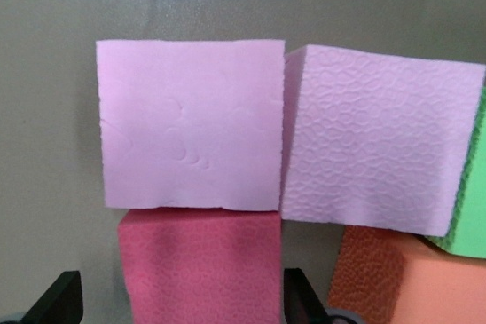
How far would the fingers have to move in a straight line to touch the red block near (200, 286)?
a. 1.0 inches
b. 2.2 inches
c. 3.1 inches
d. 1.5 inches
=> d
